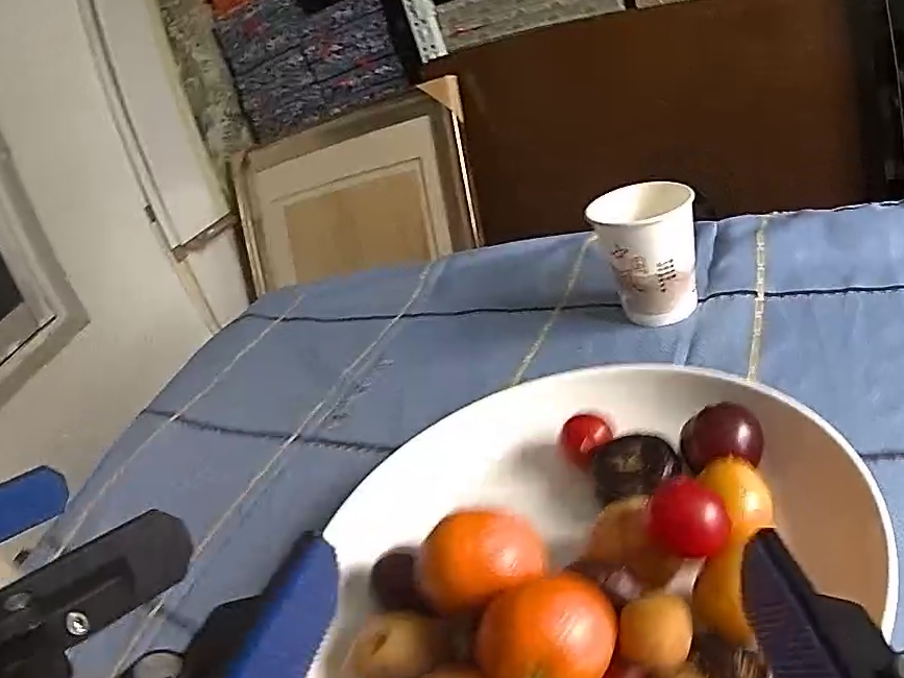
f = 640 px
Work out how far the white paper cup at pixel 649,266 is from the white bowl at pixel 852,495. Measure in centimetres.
Approx. 22.1 centimetres.
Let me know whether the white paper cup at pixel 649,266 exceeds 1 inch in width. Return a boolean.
True
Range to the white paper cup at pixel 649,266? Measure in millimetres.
Approx. 419 millimetres.
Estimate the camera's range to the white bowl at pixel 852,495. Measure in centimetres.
Approx. 24.5 centimetres.
